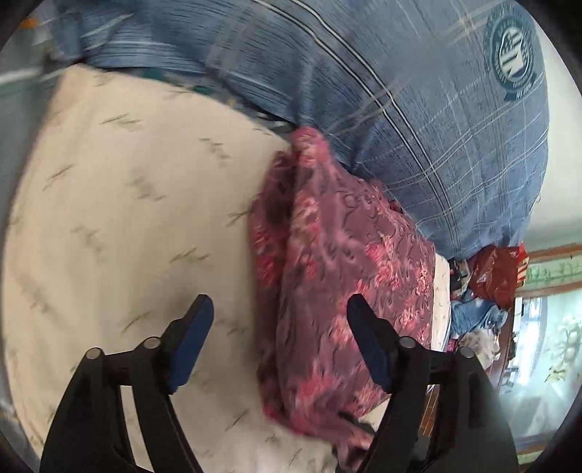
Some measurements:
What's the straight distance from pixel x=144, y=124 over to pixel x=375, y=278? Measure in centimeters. It's about 23.0 centimeters.
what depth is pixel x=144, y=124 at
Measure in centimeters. 12.1 centimeters.
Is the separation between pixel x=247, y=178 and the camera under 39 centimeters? yep
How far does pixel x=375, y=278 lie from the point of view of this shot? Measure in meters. I'd estimate 0.195 meters.
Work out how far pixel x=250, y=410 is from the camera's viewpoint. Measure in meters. Around 0.141 meters.
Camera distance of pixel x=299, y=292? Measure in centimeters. About 13.8 centimeters from the camera.
